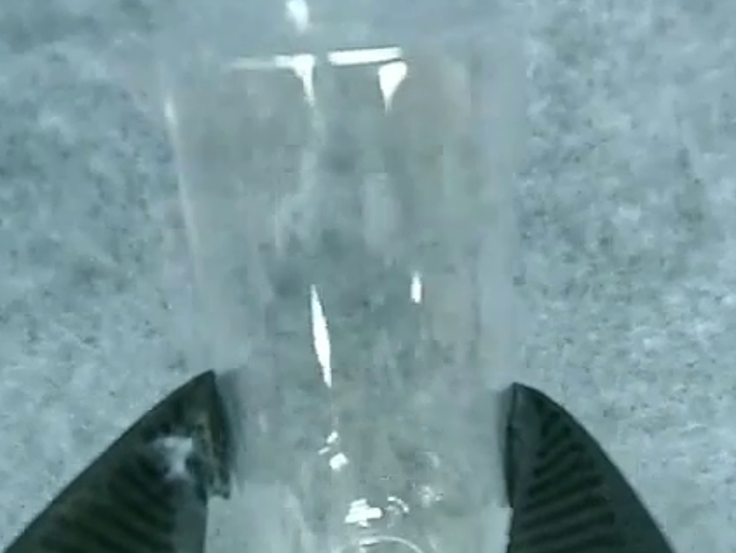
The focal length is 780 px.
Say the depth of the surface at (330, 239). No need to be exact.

12cm.

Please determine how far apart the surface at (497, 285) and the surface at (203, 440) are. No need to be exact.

6cm.

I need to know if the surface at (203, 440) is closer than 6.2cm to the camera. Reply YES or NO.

NO.

